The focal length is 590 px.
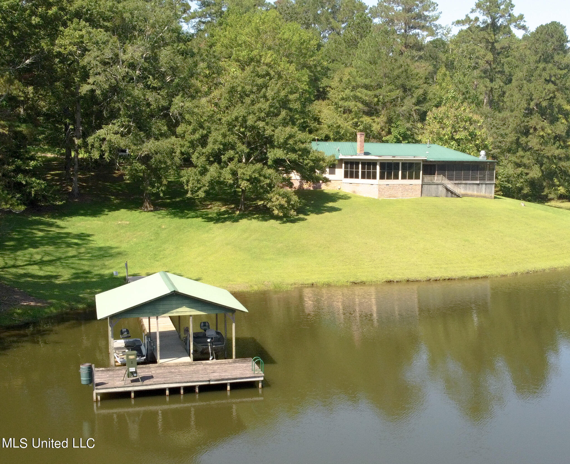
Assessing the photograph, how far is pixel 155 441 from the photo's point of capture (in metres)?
16.9

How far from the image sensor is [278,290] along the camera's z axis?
1353 inches

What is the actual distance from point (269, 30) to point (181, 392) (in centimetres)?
5620

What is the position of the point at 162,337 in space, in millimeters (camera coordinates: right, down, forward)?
(-5181, 4465, 24672)

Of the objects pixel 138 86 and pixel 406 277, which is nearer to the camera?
pixel 406 277

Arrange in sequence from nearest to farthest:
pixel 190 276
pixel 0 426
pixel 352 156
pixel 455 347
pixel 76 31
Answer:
pixel 0 426
pixel 455 347
pixel 190 276
pixel 76 31
pixel 352 156

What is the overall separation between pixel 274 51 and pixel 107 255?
1523 inches

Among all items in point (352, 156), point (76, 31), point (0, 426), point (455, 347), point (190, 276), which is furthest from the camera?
point (352, 156)

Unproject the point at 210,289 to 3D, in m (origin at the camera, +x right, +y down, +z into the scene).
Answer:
(-3.03, 2.34, 23.70)

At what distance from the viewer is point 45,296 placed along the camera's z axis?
101ft

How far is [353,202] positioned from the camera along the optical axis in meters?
52.1

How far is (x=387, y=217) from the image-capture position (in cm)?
4744

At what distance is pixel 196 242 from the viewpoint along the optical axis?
4150 cm

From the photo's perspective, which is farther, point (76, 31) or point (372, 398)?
point (76, 31)

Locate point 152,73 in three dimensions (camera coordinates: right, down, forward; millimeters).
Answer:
(-10809, -12914, 47594)

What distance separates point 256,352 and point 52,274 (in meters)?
16.2

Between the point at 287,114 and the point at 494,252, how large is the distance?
19448 millimetres

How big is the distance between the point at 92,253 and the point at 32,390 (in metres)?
19.2

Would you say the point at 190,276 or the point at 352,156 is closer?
the point at 190,276

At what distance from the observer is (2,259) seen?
34.9 meters

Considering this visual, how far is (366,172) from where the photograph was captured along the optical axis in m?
54.8

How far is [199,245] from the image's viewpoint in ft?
134

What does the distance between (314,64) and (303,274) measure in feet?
149
